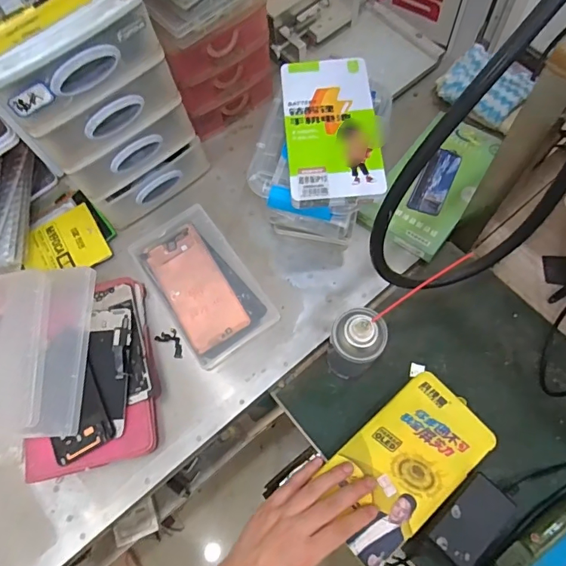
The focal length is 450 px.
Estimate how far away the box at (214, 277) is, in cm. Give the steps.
Edges: (158, 228), (244, 344)
True size ≈ 17.7 cm
Apparent size = √((244 − 158)² + (344 − 228)²) = 144 px
Depth = focal length × true size ÷ apparent size = 450 × 17.7 ÷ 144 = 55.3 cm
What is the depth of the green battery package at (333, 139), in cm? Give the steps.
Edges: (325, 60), (339, 199)
True size ≈ 14.6 cm
Apparent size = √((339 − 325)² + (199 − 60)²) = 140 px
Depth = focal length × true size ÷ apparent size = 450 × 14.6 ÷ 140 = 46.9 cm
